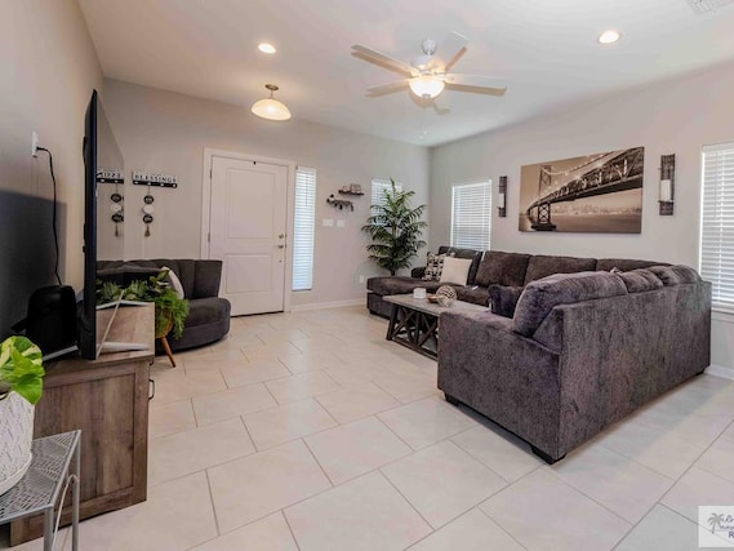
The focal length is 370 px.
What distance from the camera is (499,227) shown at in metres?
5.22

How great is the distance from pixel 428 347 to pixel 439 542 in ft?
8.11

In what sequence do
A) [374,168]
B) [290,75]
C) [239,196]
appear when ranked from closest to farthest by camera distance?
1. [290,75]
2. [239,196]
3. [374,168]

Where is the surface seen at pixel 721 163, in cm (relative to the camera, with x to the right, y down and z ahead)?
(313, -99, 315)

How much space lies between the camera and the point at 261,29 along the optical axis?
115 inches

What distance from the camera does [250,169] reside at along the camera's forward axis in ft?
16.2

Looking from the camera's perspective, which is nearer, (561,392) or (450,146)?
(561,392)

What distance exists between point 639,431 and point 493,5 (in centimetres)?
289

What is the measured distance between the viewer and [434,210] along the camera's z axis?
646 cm

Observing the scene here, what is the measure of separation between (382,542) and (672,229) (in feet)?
12.6

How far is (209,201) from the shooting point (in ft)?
15.5

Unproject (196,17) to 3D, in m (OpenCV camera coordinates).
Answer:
(-1.27, -1.93, 2.83)

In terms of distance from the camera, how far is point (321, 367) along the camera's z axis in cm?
324

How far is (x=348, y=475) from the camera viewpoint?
1804mm

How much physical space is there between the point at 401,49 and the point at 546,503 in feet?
10.8

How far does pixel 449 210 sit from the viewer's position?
6.12m

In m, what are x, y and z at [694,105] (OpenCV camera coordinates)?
(3.01, -1.56, 3.28)

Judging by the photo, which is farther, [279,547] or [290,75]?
[290,75]

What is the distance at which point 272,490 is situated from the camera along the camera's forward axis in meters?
1.70

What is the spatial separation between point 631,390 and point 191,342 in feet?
11.7

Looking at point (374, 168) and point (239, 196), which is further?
point (374, 168)

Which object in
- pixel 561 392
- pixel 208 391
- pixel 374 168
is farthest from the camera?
pixel 374 168

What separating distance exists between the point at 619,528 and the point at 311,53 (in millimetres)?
3781
